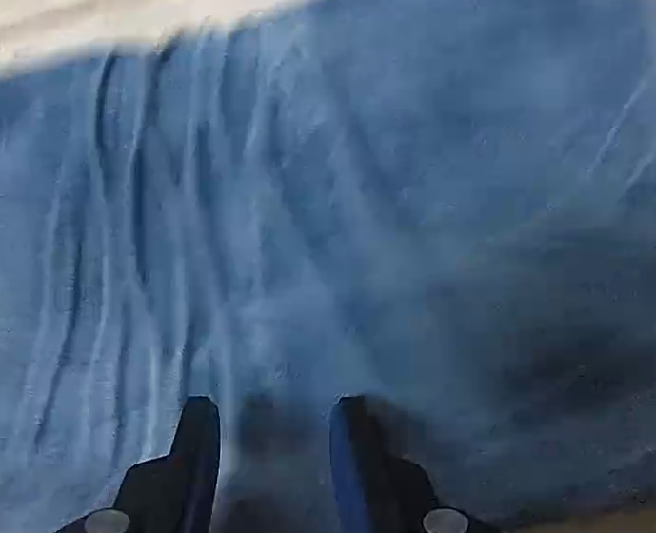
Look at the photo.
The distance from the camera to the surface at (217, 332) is 5.9 in.
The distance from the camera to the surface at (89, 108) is 7.6 in.
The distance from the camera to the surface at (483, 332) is 5.4 in.
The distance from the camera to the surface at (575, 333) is 5.2 in.
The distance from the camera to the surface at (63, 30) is 10.5 in.
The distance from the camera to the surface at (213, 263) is 6.2 in.
